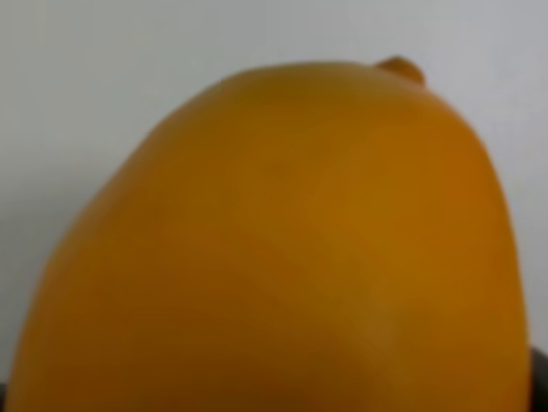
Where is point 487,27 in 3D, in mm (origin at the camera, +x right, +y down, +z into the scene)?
(54, -45, 215)

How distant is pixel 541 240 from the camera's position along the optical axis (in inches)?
8.47

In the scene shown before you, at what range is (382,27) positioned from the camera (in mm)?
207

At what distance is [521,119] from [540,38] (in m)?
0.02

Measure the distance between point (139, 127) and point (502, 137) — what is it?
91 millimetres

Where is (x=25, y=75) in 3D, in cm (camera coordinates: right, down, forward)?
(-5.8, -3.0, 19.0)

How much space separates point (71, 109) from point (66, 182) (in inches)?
0.67

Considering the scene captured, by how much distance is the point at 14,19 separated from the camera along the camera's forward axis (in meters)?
0.19

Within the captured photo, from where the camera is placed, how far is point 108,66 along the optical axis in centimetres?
19.2

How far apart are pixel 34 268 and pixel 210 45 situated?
66mm

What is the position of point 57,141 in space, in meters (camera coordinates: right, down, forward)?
(-0.050, -0.015, 0.190)

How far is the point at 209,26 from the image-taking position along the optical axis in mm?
196

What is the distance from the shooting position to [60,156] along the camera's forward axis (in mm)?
190

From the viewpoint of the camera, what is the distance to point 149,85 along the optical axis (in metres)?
0.19

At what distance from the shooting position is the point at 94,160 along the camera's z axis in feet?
0.63

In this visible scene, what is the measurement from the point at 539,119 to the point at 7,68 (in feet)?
0.43

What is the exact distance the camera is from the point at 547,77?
21.8 cm

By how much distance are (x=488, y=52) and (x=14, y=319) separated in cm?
13.3
